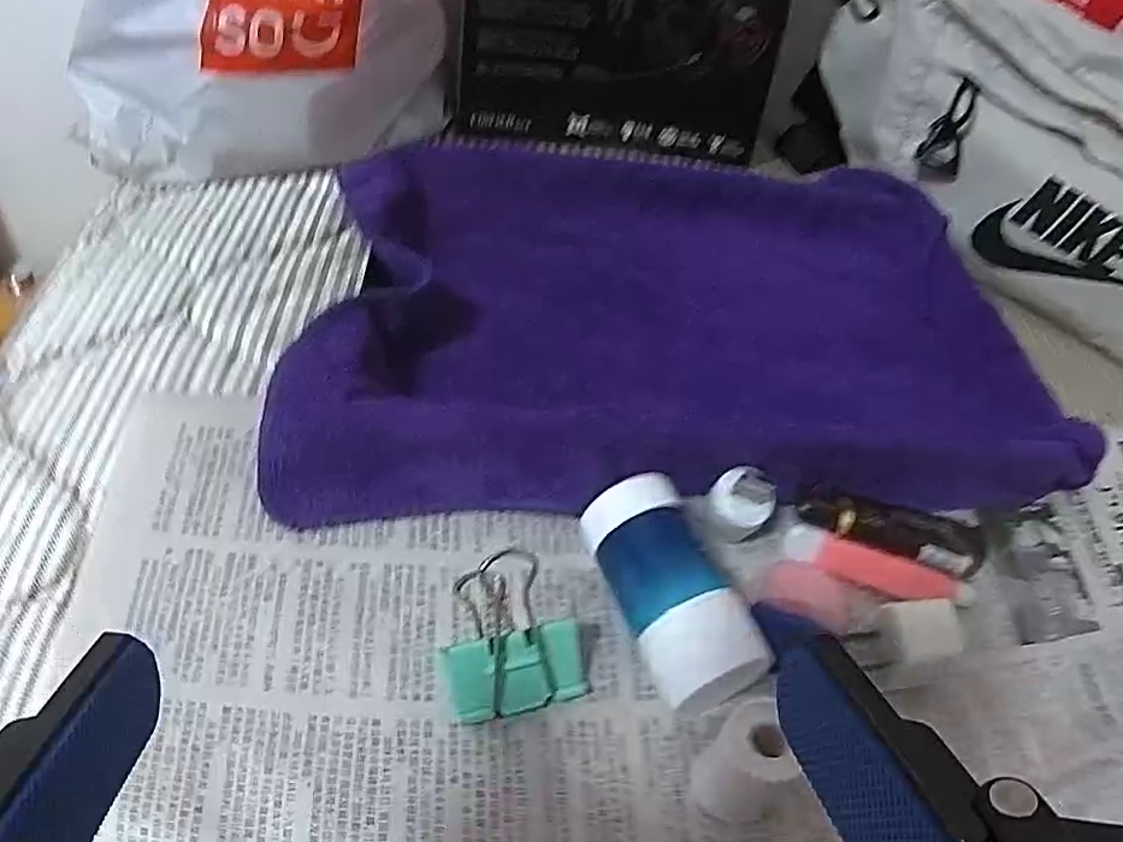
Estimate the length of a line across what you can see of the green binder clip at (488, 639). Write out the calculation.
Real size: about 3.6 cm
Edges: (439, 655), (552, 620)
Size in the image = sqrt((552 - 439)^2 + (655 - 620)^2) = 118 px
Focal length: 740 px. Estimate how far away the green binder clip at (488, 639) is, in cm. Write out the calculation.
Depth = focal length * real size / size in the image = 740 * 3.6 / 118 = 22.6 cm
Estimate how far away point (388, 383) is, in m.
0.28
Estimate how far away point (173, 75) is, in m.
0.36
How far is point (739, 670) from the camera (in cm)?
20.0
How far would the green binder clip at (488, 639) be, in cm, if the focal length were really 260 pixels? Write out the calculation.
Depth = focal length * real size / size in the image = 260 * 3.6 / 118 = 7.9 cm
